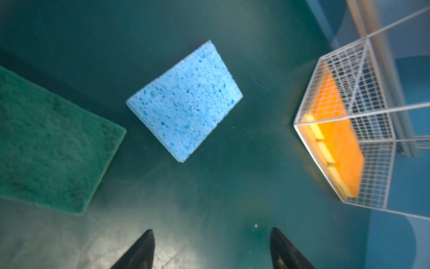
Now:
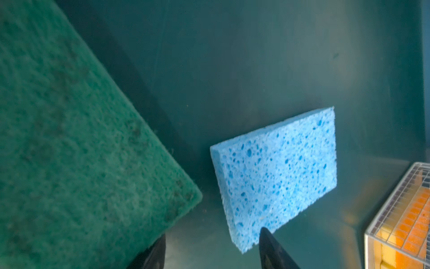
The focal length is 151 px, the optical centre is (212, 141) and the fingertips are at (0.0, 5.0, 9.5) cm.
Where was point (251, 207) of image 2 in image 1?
[174, 130]
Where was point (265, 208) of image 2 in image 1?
[186, 128]
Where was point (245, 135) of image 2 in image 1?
[146, 84]
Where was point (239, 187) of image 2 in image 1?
[157, 120]
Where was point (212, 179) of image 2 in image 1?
[139, 124]
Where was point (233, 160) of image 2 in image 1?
[142, 103]
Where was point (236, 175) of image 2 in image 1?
[150, 112]
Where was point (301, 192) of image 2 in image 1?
[211, 109]
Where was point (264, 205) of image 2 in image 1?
[184, 126]
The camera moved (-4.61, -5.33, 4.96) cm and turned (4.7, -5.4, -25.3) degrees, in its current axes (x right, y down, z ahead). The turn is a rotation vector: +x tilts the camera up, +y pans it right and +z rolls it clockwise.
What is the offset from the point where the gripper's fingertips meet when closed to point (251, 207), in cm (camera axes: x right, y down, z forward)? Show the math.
Same point in image 1: (174, 130)
Lens distortion: small
Without the rotation = (174, 130) rotated by (-4.7, 5.4, 25.3) degrees = (194, 130)
Parallax in y = 130 - 207 = -77 px
Pixels from centre = 130 - 141 = -11 px
Depth = (focal length * move down - pixels from centre * move ahead) / parallax = (151 * (-5.33) - (-11) * 4.96) / (-77) = (-804.83 - (-54.56)) / (-77) = -750.27 / (-77) = 9.7 cm
Right of the camera ≈ 2.5 cm
Down from the camera ≈ 4.0 cm
Offset = (right, down, depth) - fingertips = (2.5, 4.0, 9.7) - (0.0, 5.0, 9.5) = (2.5, -1.0, 0.2) cm
If I closed now, would that point be between the fingertips? maybe
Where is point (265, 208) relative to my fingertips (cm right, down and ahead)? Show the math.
Same point in image 1: (186, 128)
Lens distortion: small
Without the rotation = (186, 128) rotated by (-4.7, 5.4, 25.3) degrees = (205, 133)
Parallax in y = 133 - 208 = -75 px
Pixels from centre = 133 - 141 = -8 px
Depth = (focal length * move down - pixels from centre * move ahead) / parallax = (151 * (-5.33) - (-8) * 4.96) / (-75) = (-804.83 - (-39.68)) / (-75) = -765.15 / (-75) = 10.2 cm
Right of the camera ≈ 3.6 cm
Down from the camera ≈ 4.3 cm
Offset = (right, down, depth) - fingertips = (3.6, 4.3, 10.2) - (0.0, 5.0, 9.5) = (3.6, -0.7, 0.7) cm
If I closed now, would that point be between the fingertips? maybe
